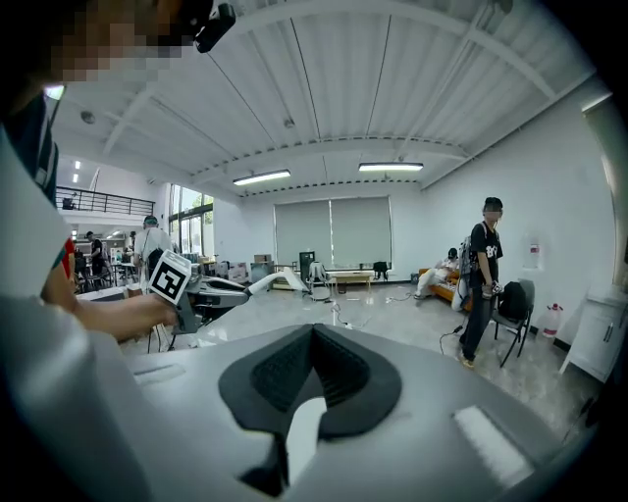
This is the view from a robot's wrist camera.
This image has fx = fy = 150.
[request] What's the depth of point [423, 309] in this frame (meters)? Reply in plain English.
[reply] It's about 2.45 m away.
[request] What's the depth of point [378, 133] in this frame (meters)? Reply in plain English.
[reply] It's about 2.00 m away.
[request] What's the depth of point [280, 139] in this frame (meters)? Reply in plain English.
[reply] It's about 2.17 m away.
[request] What's the depth of point [334, 130] in this frame (meters)? Reply in plain English.
[reply] It's about 2.00 m away.
